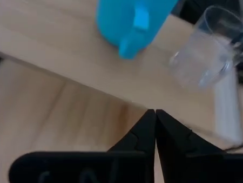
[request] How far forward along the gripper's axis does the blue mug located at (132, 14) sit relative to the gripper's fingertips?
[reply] That'd be 8.8cm.
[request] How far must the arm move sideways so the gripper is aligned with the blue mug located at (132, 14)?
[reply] Close to 1.9cm left.
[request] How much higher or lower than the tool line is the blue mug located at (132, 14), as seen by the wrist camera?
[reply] The blue mug located at (132, 14) is 6.5cm up.
